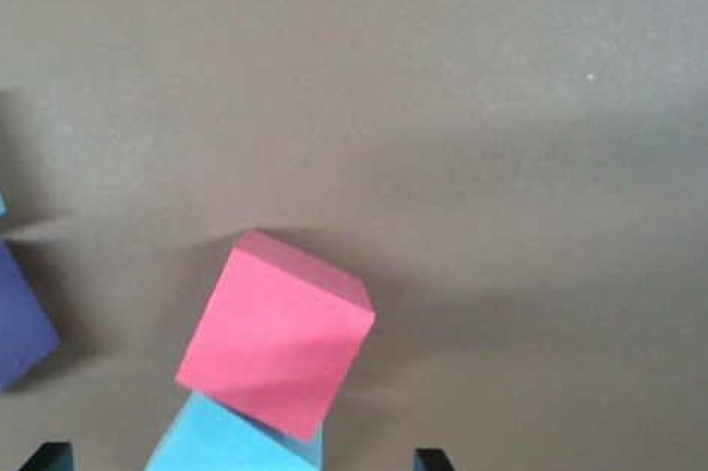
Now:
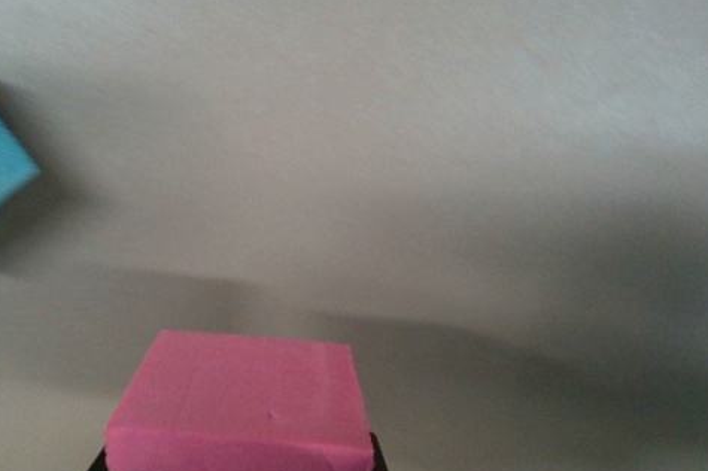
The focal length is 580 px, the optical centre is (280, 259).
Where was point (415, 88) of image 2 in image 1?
[644, 241]
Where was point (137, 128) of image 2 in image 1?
[416, 350]
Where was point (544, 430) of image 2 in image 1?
out of view
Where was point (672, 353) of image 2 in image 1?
out of view
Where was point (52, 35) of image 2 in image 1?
hidden
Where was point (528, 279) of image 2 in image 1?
out of view
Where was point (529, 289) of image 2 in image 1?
out of view
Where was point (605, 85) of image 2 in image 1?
out of view
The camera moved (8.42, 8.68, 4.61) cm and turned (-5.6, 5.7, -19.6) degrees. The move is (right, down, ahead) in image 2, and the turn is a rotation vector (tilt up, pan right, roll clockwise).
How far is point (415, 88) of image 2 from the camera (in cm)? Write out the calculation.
Same point in image 1: (644, 241)
Lens distortion: small
With the camera's turn undone = (644, 241) rotated by (5.6, -5.7, 19.6) degrees = (564, 295)
Parallax in y = 295 − 88 = 207 px
Pixels from centre = 295 − 259 = 36 px
Depth = (focal length × move down − pixels from centre × move ahead) ÷ parallax = (580 × 8.68 − 36 × 4.61) ÷ 207 = (5034.4 − 165.96) ÷ 207 = 4868.44 ÷ 207 = 23.5 cm
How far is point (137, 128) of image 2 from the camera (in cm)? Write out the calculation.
Same point in image 1: (416, 350)
Lens distortion: small
With the camera's turn undone = (416, 350) rotated by (5.6, -5.7, 19.6) degrees = (328, 322)
Parallax in y = 322 − 128 = 194 px
Pixels from centre = 322 − 259 = 63 px
Depth = (focal length × move down − pixels from centre × move ahead) ÷ parallax = (580 × 8.68 − 63 × 4.61) ÷ 194 = (5034.4 − 290.43) ÷ 194 = 4743.97 ÷ 194 = 24.5 cm
